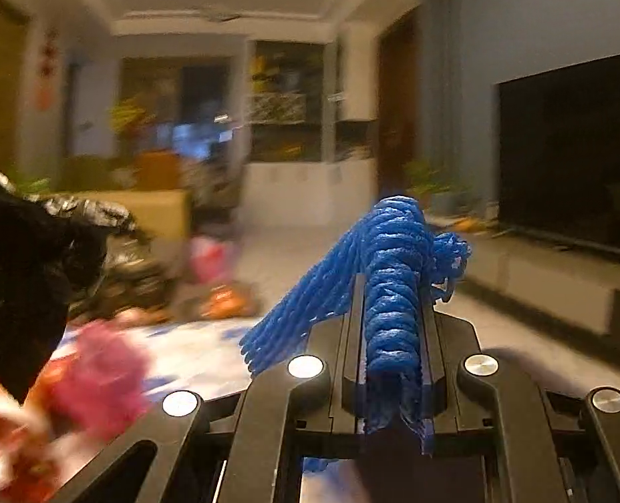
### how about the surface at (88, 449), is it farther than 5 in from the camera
yes

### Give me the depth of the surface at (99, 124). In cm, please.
456.7 cm

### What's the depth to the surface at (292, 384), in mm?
77 mm

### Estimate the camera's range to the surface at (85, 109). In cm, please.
448.4 cm

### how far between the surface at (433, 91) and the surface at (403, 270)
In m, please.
3.315 m

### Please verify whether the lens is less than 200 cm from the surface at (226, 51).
no

